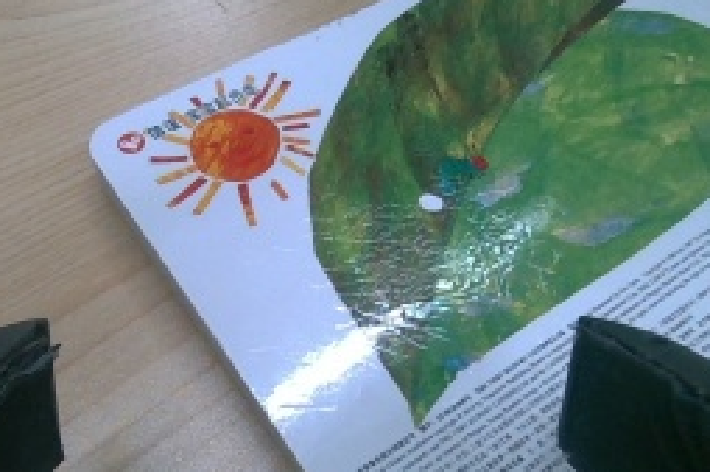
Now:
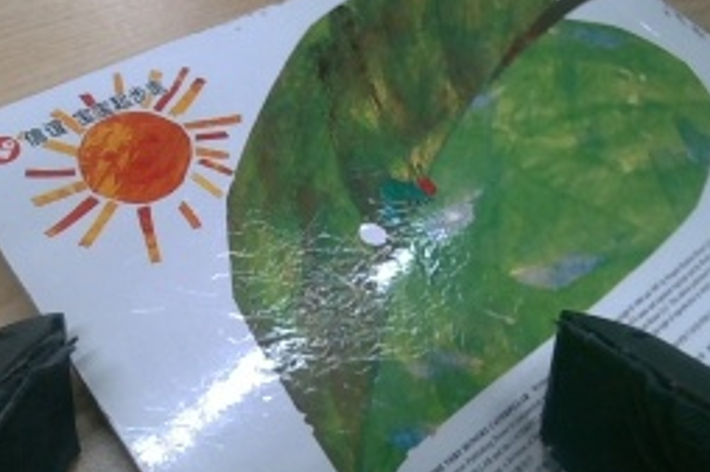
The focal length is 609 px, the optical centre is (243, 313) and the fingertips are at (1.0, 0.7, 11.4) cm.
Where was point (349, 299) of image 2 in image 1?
[411, 255]
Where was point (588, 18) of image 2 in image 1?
[639, 7]
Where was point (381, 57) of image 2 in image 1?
[441, 55]
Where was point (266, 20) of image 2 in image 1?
[342, 29]
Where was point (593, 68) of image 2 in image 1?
[642, 53]
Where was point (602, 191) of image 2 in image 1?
[642, 162]
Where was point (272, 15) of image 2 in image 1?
[346, 24]
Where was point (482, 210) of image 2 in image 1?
[528, 181]
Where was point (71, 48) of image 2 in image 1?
[183, 63]
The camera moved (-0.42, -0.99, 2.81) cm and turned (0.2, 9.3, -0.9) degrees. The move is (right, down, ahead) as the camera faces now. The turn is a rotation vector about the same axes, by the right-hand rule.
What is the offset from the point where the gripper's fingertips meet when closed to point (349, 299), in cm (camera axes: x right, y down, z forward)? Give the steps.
Same point in image 1: (411, 255)
Lens distortion: small
Corrected for the turn = (411, 255) rotated by (-0.2, -9.3, 0.9) degrees = (309, 261)
Shift in x = 309 - 349 = -40 px
Pixels from centre = 309 - 243 = 66 px
Depth = (focal length * move right - pixels from centre * move ahead) / shift = (609 * (-0.42) - 66 * 2.81) / (-40) = (-255.78 - 185.46) / (-40) = -441.24 / (-40) = 11.0 cm
Right of the camera = (x - centre x) * depth / focal length = (349 - 243) * 11.0 / 609 = 1.9 cm
Down from the camera = (y - centre y) * depth / focal length = (299 - 313) * 11.0 / 609 = -0.3 cm
From the fingertips = (right, down, depth) - fingertips = (1.9, -0.3, 11.0) - (1.0, 0.7, 11.4) = (0.9, -1.0, -0.4) cm
Would the fingertips close on that exact spot? maybe
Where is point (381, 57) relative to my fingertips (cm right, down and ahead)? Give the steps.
Same point in image 1: (441, 55)
Lens distortion: small
Corrected for the turn = (441, 55) rotated by (-0.2, -9.3, 0.9) degrees = (340, 70)
Shift in x = 340 - 381 = -41 px
Pixels from centre = 340 - 243 = 97 px
Depth = (focal length * move right - pixels from centre * move ahead) / shift = (609 * (-0.42) - 97 * 2.81) / (-41) = (-255.78 - 272.57) / (-41) = -528.35 / (-41) = 12.9 cm
Right of the camera = (x - centre x) * depth / focal length = (381 - 243) * 12.9 / 609 = 2.9 cm
Down from the camera = (y - centre y) * depth / focal length = (57 - 313) * 12.9 / 609 = -5.4 cm
From the fingertips = (right, down, depth) - fingertips = (2.9, -5.4, 12.9) - (1.0, 0.7, 11.4) = (1.9, -6.1, 1.5) cm
Would the fingertips close on that exact spot? no
